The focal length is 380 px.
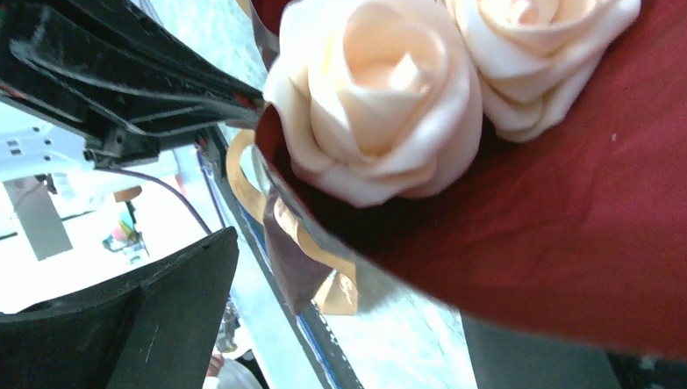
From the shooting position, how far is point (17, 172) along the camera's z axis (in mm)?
431

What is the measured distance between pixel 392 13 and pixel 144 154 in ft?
1.618

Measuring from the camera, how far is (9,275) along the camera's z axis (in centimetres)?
253.4

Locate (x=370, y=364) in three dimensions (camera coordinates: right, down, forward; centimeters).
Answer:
(2.3, 14.6, 32.6)

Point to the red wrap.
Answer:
(609, 226)

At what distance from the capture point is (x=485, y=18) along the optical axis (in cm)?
10.3

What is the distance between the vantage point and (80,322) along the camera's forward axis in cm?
6.7

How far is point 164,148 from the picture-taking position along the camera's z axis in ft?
1.763

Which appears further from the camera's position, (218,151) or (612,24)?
(218,151)

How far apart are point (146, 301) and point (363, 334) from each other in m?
0.255

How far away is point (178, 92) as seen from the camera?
198mm

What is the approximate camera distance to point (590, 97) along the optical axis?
113mm

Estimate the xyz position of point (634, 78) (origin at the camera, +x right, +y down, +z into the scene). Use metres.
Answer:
(0.082, -0.032, 0.103)

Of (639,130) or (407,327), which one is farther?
(407,327)

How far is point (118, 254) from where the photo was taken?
2716 millimetres

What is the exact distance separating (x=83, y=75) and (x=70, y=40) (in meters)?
0.014

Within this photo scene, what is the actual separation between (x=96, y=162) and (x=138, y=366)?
1.598ft

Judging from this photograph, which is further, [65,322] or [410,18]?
[410,18]
